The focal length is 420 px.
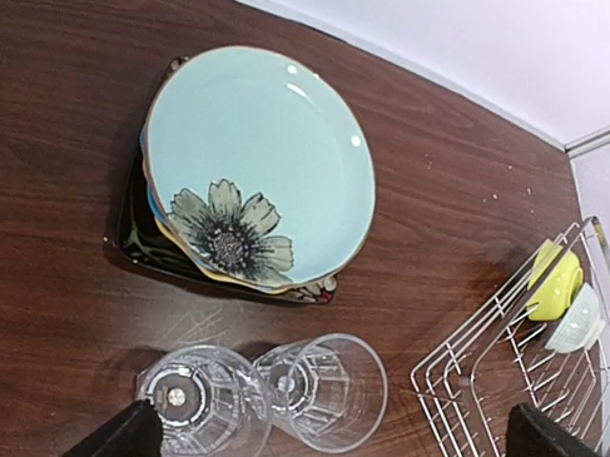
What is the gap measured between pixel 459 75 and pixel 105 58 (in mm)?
509

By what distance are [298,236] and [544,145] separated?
0.624 m

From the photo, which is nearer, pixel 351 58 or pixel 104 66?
pixel 104 66

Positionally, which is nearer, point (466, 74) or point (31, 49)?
point (31, 49)

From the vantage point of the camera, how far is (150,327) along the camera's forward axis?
305 millimetres

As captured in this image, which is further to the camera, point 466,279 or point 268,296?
point 466,279

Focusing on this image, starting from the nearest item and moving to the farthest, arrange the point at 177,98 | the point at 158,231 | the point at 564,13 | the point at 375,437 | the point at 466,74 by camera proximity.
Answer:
the point at 177,98, the point at 158,231, the point at 375,437, the point at 564,13, the point at 466,74

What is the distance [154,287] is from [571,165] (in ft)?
2.889

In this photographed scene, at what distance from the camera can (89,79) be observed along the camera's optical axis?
32.4 centimetres

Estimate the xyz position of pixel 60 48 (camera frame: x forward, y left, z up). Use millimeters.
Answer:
(315, 224, 160)

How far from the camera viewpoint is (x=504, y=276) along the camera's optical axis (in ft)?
1.759

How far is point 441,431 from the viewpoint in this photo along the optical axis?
0.414 meters

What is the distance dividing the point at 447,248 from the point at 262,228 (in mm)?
271

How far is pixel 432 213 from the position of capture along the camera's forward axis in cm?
49.0

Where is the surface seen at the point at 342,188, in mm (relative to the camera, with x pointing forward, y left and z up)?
(351, -31, 34)

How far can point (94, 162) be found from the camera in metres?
0.312

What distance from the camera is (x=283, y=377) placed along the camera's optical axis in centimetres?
31.1

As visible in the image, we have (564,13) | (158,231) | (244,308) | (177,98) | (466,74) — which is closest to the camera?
(177,98)

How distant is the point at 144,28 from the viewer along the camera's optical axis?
1.187 feet

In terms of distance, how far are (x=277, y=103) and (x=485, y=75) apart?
0.423 m

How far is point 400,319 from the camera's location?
425 millimetres

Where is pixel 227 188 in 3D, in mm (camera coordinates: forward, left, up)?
(307, 57, 29)
